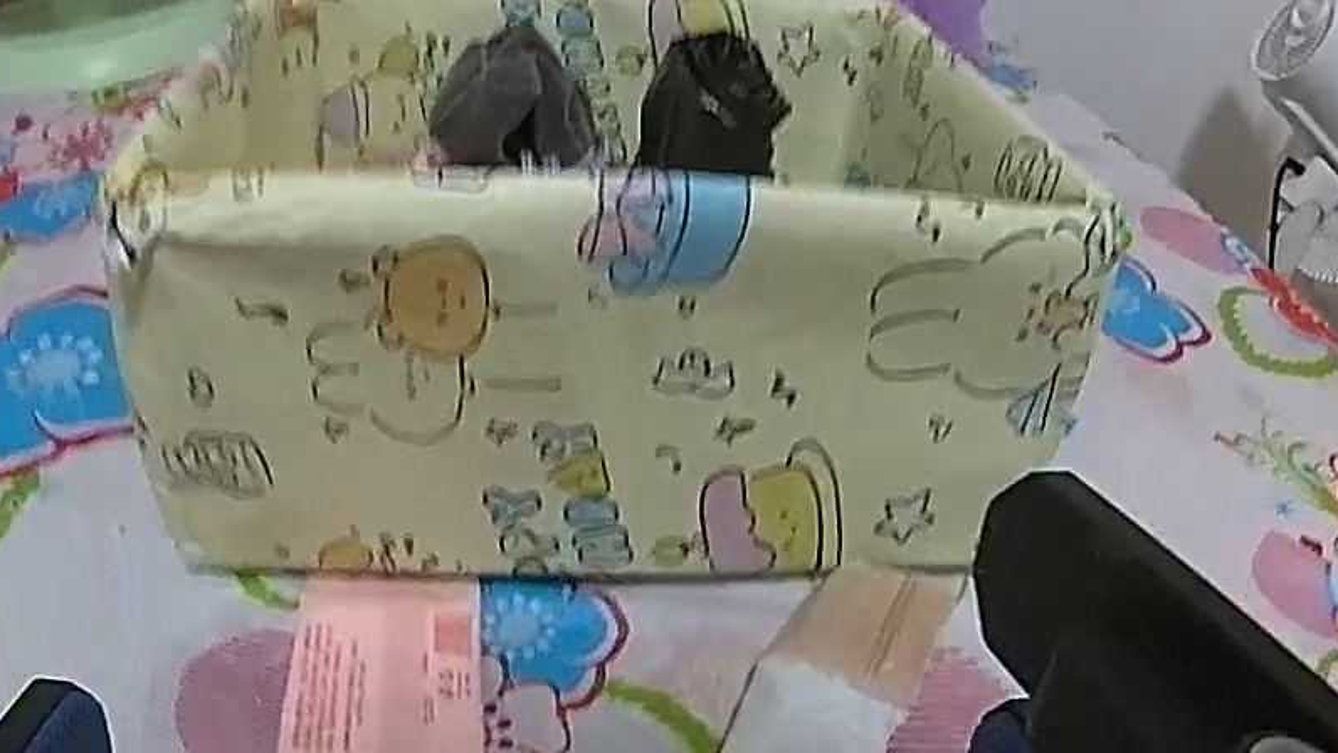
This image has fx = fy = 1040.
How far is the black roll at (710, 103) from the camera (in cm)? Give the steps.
Physical span ≈ 3.4 cm
Endpoints: (647, 92), (787, 117)
Span in the image = √((787 - 647)² + (117 - 92)²) = 142 px
Depth = focal length · physical span / span in the image = 1040 · 3.4 / 142 = 24.9 cm
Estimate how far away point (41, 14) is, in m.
0.528
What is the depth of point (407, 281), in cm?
17.4
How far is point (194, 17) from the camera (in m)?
0.522
